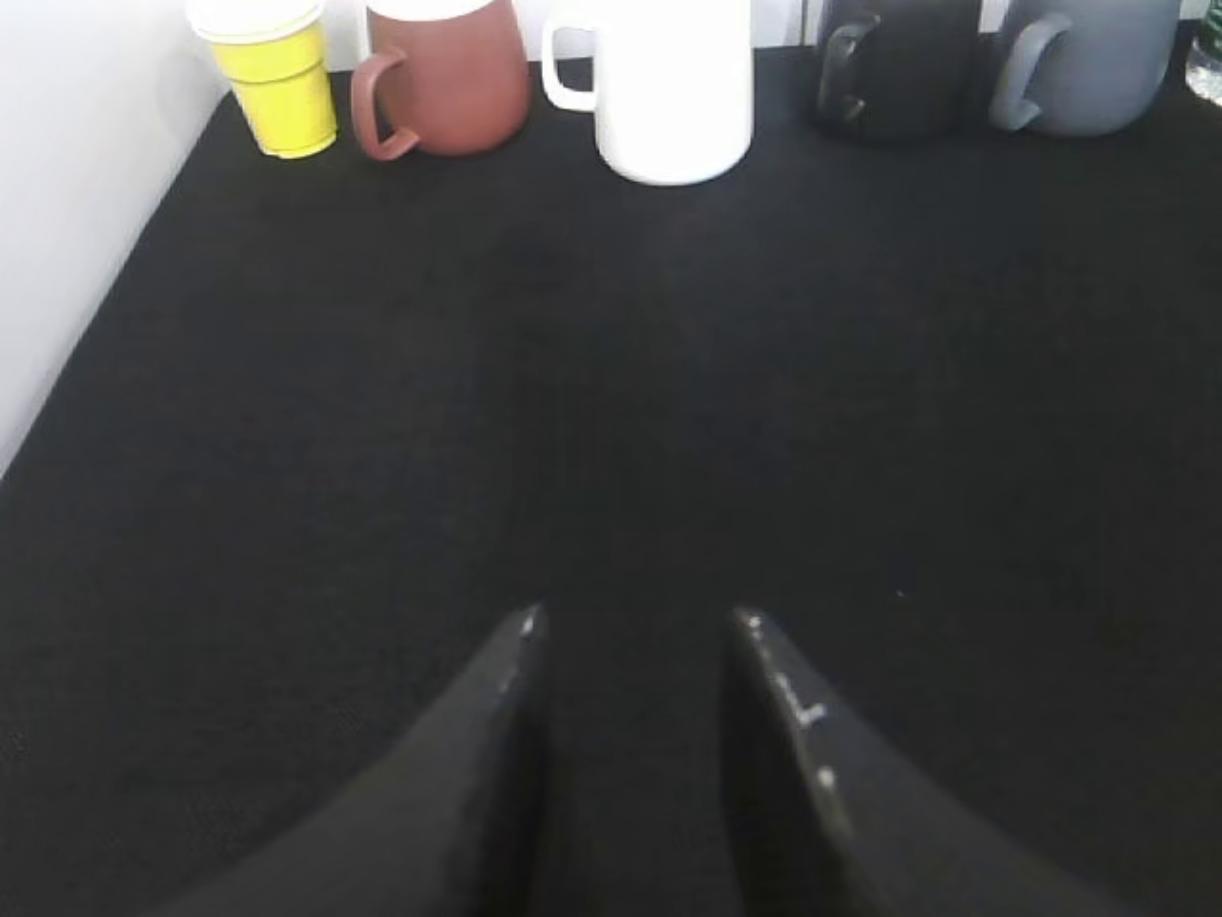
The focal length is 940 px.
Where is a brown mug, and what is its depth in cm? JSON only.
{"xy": [442, 77], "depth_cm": 52.0}
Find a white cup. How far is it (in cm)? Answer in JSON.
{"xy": [669, 85], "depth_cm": 48.4}
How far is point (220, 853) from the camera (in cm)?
28.0
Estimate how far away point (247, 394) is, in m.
0.417
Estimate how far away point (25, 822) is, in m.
0.290
